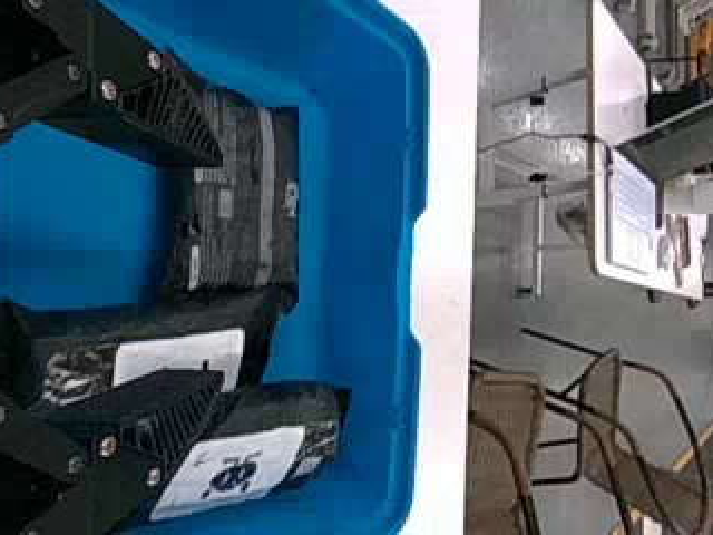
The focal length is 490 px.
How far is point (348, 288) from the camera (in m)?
0.336
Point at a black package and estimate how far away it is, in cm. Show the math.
Pixel: (239, 208)
Endpoints: (232, 287), (242, 96)
Apparent span = sqrt((242 - 232)^2 + (287 - 96)^2) = 191 px
Actual span: about 10.6 cm
Distance from the camera = focal length * actual span / apparent span = 490 * 10.6 / 191 = 27.2 cm
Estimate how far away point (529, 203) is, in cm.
230.8
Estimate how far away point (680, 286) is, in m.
1.518
